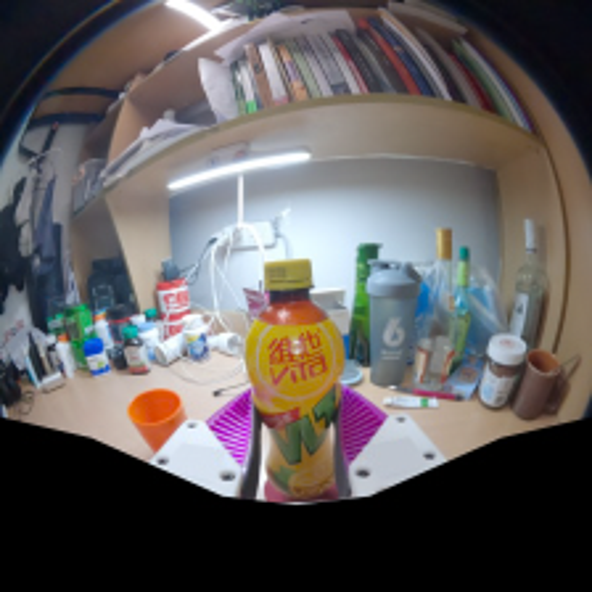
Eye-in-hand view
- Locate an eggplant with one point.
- I don't see the eggplant anywhere in the frame.
- Find an orange cup and give the pixel.
- x=157, y=416
- I want to know how far the spot at x=355, y=302 is from the camera. Use a full sentence.
- Measured from the camera, the spot at x=355, y=302 is 462 mm away.
